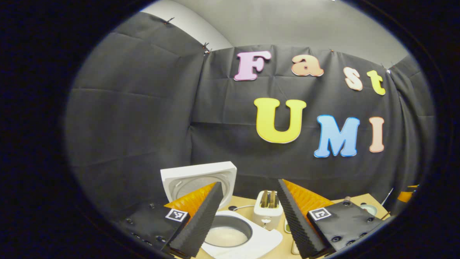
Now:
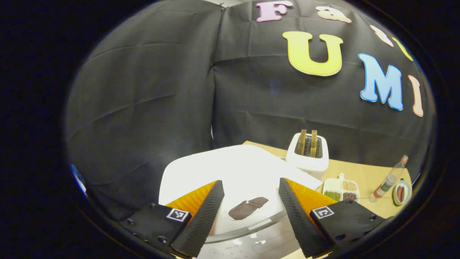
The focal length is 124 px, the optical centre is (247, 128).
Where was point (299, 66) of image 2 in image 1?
[264, 135]
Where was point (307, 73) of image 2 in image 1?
[270, 141]
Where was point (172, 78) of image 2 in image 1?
[154, 135]
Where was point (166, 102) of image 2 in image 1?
[149, 158]
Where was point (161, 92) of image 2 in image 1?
[144, 147]
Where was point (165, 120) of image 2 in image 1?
[149, 174]
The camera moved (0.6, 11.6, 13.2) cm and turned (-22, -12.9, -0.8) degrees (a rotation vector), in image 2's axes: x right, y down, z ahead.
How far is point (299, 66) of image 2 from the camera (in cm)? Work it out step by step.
Match in image 1: (264, 135)
Lens distortion: too large to triangulate
Estimated depth ≈ 46.4 cm
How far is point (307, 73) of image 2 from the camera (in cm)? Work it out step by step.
Match in image 1: (270, 141)
Lens distortion: too large to triangulate
Estimated depth ≈ 46.5 cm
